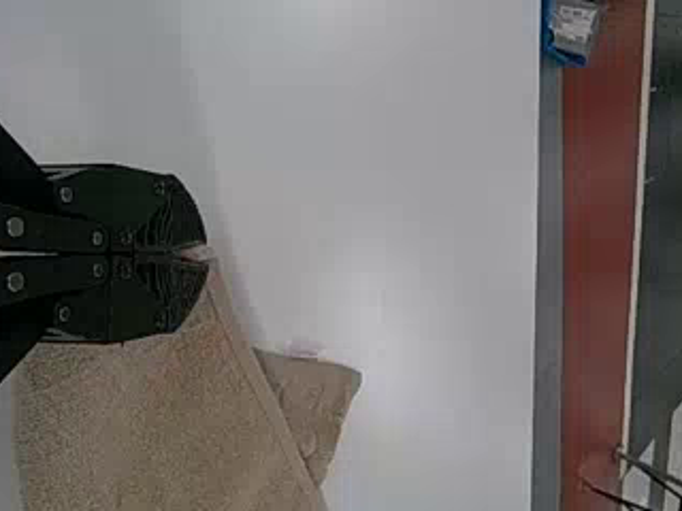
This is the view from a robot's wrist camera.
- Which is nearer to the camera, would you say: the spot at 310,45 or the spot at 663,139? Answer in a sentence.
- The closer one is the spot at 310,45.
- Give an estimate of the distance between the spot at 339,416 and the spot at 668,107. Tell me briefly.
- Best guess: 322.2 cm.
- closest to cam between the spot at 248,416 and the spot at 627,454? Tell me briefly.
- Looks like the spot at 248,416.
- In this picture, how far from the camera is the spot at 339,416? Tell me briefly.
- Roughly 33.8 cm.
- How far does the spot at 459,69 lie from the point of view of this shot? Answer in a sentence.
- It's about 36.9 cm away.
- If you measured straight from the spot at 310,45 to the spot at 627,454 with a ruler, what would you get? Tell me briefly.
- 376.1 cm
